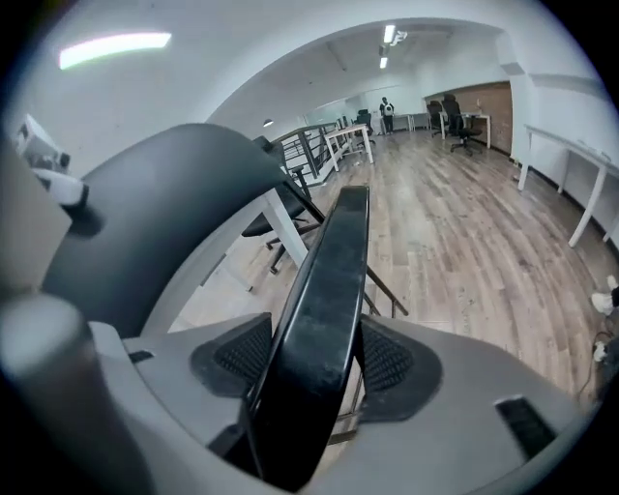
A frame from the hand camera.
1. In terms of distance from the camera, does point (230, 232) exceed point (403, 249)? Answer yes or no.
No.
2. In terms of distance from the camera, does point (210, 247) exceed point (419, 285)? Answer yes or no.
No.
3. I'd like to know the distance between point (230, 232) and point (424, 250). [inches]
Approximately 43.1 inches.
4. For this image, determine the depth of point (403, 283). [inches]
Approximately 29.7 inches.
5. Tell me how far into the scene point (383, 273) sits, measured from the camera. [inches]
Approximately 33.9 inches.
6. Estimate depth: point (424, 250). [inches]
Approximately 33.1 inches.
